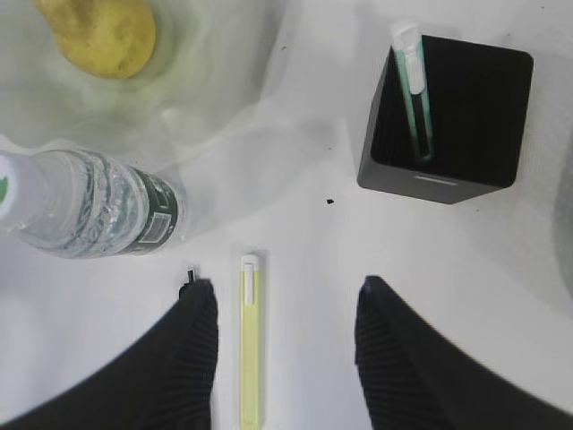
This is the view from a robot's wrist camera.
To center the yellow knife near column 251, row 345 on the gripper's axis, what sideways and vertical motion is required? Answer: Left 0.022 meters; down 0.160 meters
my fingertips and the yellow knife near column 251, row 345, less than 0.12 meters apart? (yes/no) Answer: No
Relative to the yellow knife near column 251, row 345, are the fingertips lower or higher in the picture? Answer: Higher
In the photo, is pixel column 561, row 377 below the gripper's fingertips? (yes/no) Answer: Yes
